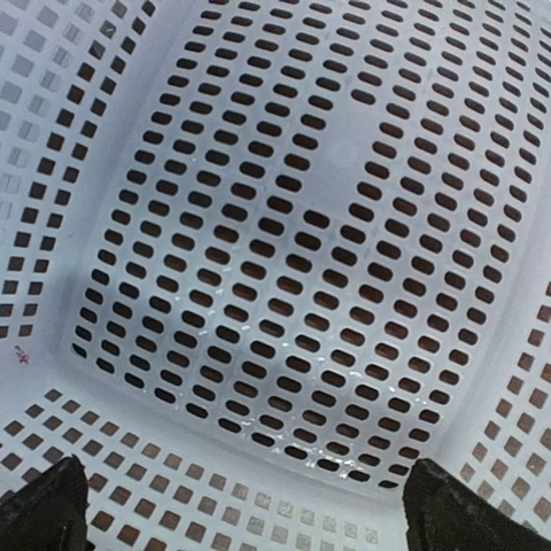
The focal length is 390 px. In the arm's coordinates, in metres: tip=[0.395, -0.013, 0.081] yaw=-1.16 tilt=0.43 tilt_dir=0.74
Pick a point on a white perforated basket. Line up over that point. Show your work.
White perforated basket: at (256, 255)
Where the gripper would land: (269, 406)
Offset right in the picture ≈ -0.006 m
Offset up in the picture ≈ 0.065 m
Picture right, in the arm's axes = (cos(yaw), sin(yaw)) = (cos(-1.16), sin(-1.16)) = (0.399, -0.917)
Picture up, in the arm's axes = (-sin(yaw), cos(yaw)) = (0.917, 0.399)
Move = offset right · picture right + offset up · picture up = -0.006 · (0.399, -0.917) + 0.065 · (0.917, 0.399) = (0.057, 0.031) m
New position = tip + move = (0.395, -0.013) + (0.057, 0.031) = (0.452, 0.018) m
Distance to move = √(0.057² + 0.031²) = 0.065 m
Lined up before the move (within 0.02 m)? 0.065 ≥ 0.02, so no
